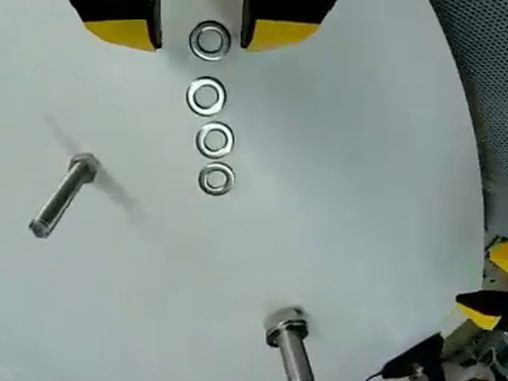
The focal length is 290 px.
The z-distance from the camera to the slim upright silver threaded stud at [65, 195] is 11cm.
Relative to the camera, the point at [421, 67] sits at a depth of 15cm.
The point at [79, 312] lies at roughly 19cm from the camera.
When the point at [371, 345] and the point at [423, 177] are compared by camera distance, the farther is the point at [371, 345].
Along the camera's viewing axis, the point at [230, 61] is 13cm out.
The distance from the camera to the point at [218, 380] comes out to 28cm.
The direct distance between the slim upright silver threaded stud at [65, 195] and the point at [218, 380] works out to 28cm.
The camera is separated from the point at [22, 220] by 15cm.
